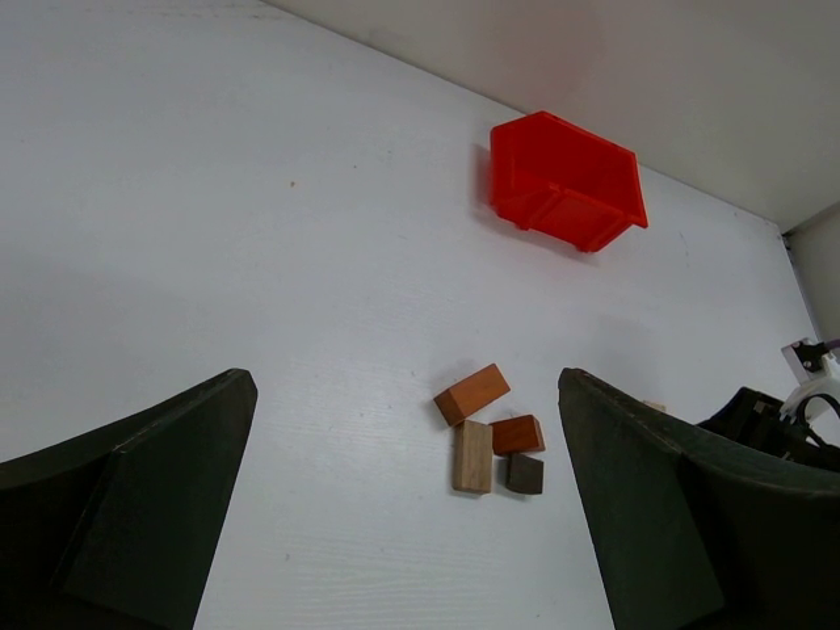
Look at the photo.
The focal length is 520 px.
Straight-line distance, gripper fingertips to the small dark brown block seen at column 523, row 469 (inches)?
Distance is 13 inches.

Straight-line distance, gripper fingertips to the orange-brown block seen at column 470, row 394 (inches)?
Distance is 12 inches.

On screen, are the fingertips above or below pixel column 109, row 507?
In the image, the fingertips are above pixel column 109, row 507.

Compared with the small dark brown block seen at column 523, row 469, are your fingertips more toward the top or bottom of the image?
The fingertips are nearer the top of the image than the small dark brown block seen at column 523, row 469.

